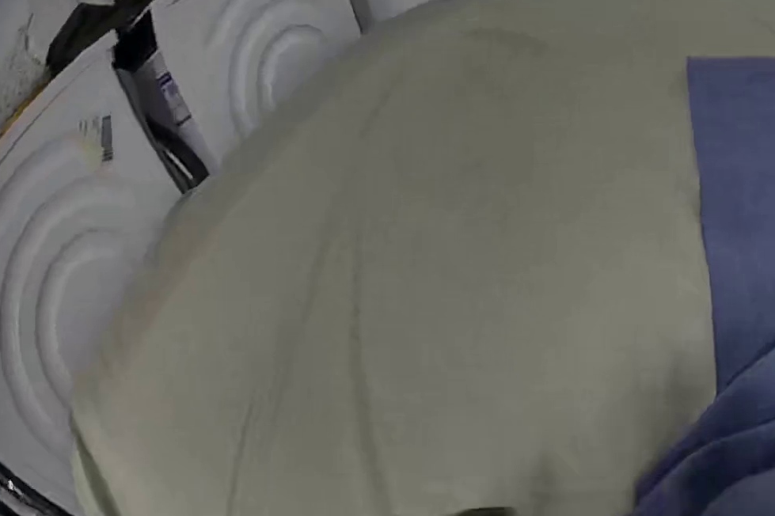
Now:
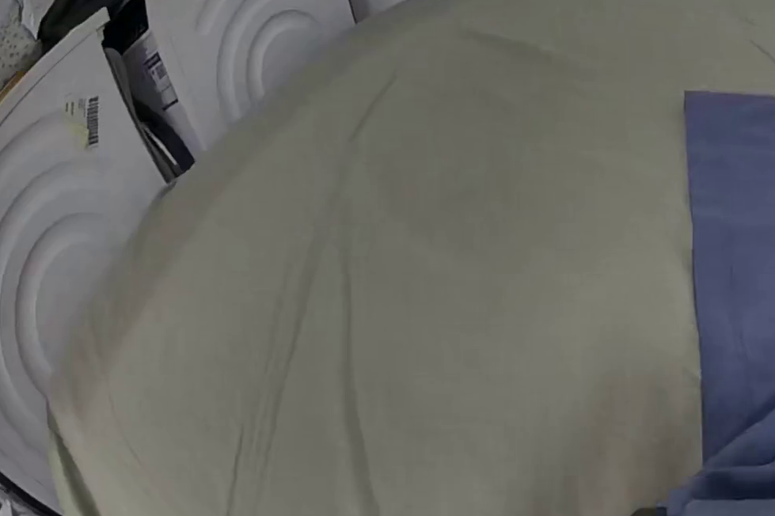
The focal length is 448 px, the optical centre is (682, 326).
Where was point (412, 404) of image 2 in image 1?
[421, 362]
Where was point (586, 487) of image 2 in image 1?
[598, 431]
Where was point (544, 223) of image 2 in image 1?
[552, 186]
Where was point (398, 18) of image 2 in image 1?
[403, 26]
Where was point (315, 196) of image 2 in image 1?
[328, 187]
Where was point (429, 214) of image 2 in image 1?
[439, 189]
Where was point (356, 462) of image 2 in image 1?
[364, 424]
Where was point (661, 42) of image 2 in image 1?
[662, 23]
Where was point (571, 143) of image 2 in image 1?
[576, 115]
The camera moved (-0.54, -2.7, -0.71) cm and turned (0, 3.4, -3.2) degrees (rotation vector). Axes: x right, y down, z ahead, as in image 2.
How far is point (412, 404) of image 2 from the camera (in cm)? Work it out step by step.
Match in image 1: (421, 362)
Lens distortion: too large to triangulate
Depth ≈ 18.6 cm
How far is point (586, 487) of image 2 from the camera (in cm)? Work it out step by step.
Match in image 1: (598, 431)
Lens distortion: too large to triangulate
Depth ≈ 17.1 cm
